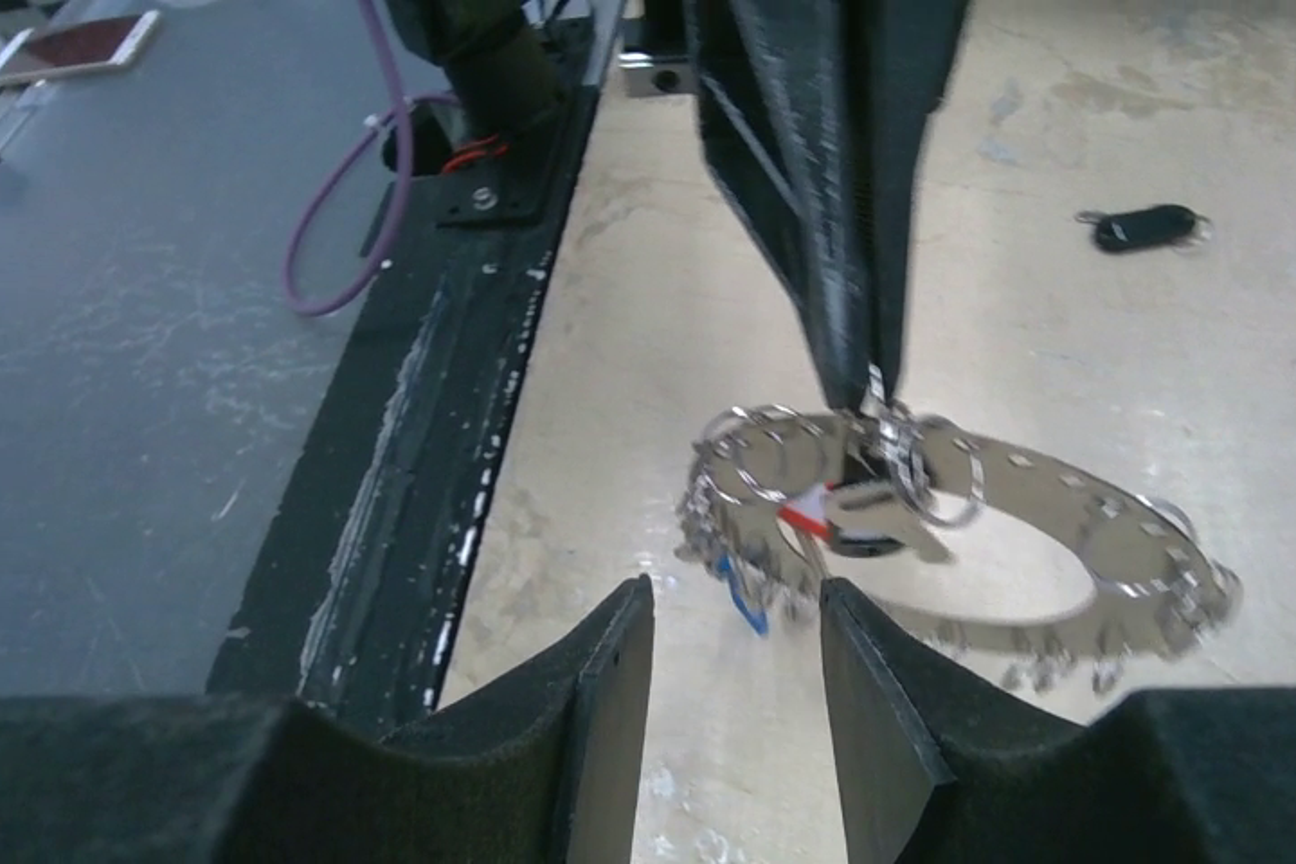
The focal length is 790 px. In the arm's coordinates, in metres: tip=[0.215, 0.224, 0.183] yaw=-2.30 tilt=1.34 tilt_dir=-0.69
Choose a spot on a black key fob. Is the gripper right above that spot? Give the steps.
Black key fob: pixel (1160, 225)
Spot straight below the gripper: (821, 737)
Gap right in the image: about 0.178 m
Gap up in the image: about 0.230 m
Image right, in the arm's axes = (cos(yaw), sin(yaw)) = (cos(-2.30), sin(-2.30)) = (-0.666, -0.746)
Image up, in the arm's axes = (-sin(yaw), cos(yaw)) = (0.746, -0.666)
Move = gap right * image right + gap up * image up = 0.178 * (-0.666, -0.746) + 0.230 * (0.746, -0.666) = (0.053, -0.286) m
Target = tip + move = (0.215, 0.224) + (0.053, -0.286) = (0.268, -0.062) m
Length of the move = sqrt(0.053^2 + (-0.286)^2) = 0.291 m
Lined up (within 0.02 m)? 0.291 >= 0.02, so no
